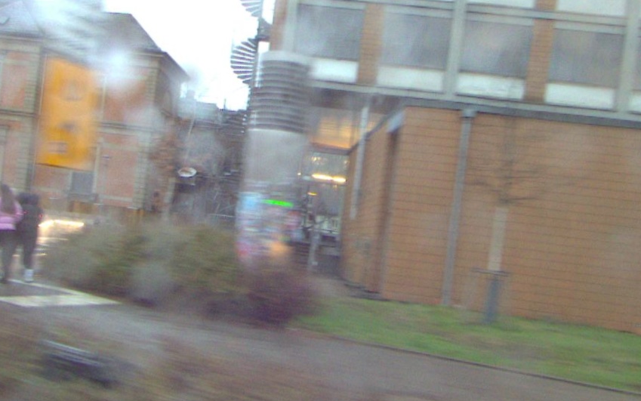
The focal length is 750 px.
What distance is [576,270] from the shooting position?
18.5m

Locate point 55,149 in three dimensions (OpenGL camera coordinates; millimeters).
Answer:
(-2240, 414, -6203)

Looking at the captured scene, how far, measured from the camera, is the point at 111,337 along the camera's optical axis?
651 centimetres

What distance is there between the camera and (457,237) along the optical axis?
741 inches

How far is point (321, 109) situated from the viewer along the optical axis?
112 feet

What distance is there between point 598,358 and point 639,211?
27.3 ft

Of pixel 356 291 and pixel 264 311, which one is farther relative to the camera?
pixel 356 291

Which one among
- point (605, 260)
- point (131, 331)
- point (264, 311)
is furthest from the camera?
point (605, 260)

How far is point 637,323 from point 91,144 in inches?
615

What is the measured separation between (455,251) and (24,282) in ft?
45.8

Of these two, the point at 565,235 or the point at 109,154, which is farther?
the point at 565,235

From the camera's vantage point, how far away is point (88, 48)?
6406 mm

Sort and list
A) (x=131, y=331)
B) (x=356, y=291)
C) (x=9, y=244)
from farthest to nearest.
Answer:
(x=356, y=291) > (x=131, y=331) > (x=9, y=244)

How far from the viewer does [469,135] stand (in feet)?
62.3

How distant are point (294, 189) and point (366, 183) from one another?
13294 millimetres

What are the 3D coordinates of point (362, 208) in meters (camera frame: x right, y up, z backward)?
(1.42, -0.30, -25.44)

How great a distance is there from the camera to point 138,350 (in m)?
6.57

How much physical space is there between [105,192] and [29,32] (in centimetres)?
142

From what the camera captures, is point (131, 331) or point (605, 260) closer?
point (131, 331)

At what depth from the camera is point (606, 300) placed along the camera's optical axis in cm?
1843

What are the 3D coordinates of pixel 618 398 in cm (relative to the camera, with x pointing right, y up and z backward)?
(351, -226, -892)

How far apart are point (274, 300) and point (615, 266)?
34.7 ft

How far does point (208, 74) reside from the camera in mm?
6596
